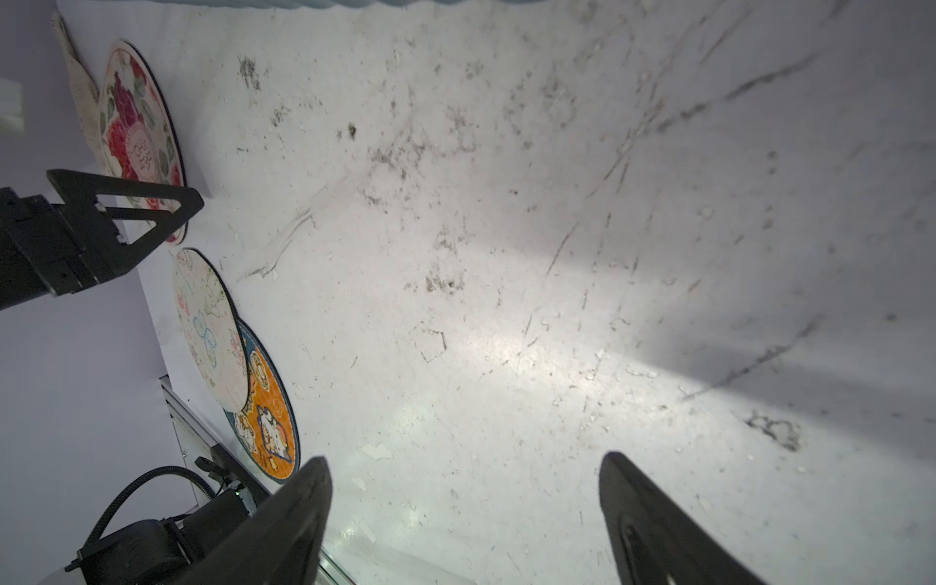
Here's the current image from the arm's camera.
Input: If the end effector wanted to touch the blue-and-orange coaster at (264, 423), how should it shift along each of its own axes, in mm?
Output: 202 mm left, 176 mm down, 176 mm forward
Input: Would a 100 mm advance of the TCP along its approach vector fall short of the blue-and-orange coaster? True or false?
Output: true
